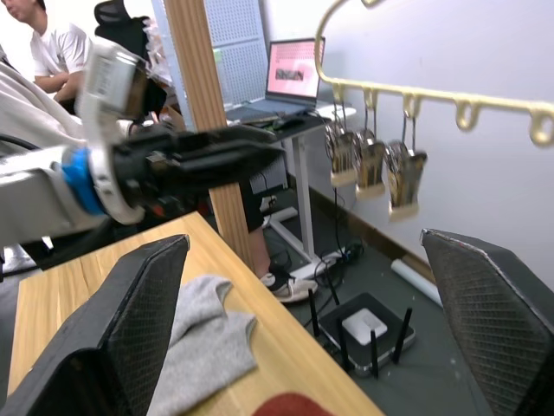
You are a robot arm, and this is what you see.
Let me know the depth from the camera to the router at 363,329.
106.5 cm
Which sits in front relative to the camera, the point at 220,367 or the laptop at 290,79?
the point at 220,367
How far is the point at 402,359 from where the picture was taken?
101.4 cm
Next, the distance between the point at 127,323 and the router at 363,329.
110.7 cm
